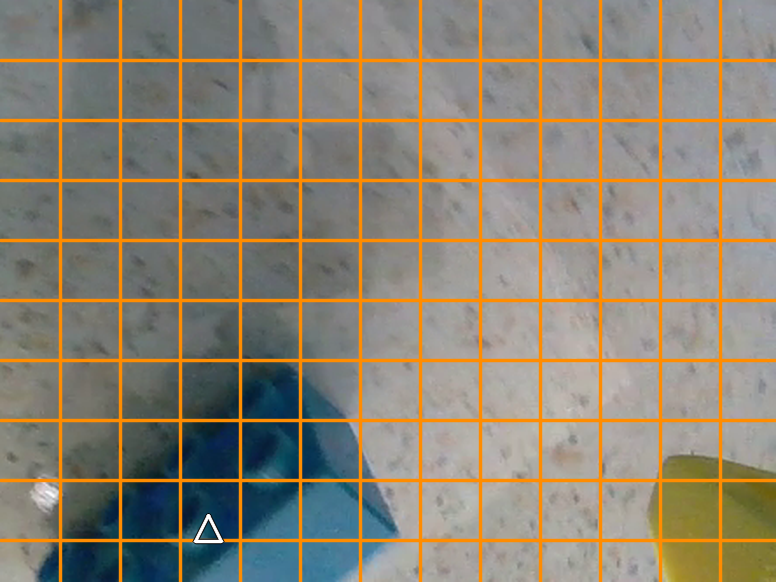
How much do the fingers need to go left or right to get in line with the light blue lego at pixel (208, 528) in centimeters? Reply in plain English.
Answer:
For the fingers to line up with the light blue lego at pixel (208, 528), the hand should shift 1.6 centimeters to the left.
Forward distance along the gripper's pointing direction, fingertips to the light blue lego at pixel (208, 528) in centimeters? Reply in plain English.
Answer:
Projected onto the approach axis, the distance from the fingertips to the light blue lego at pixel (208, 528) comes to 0.6 centimeters.
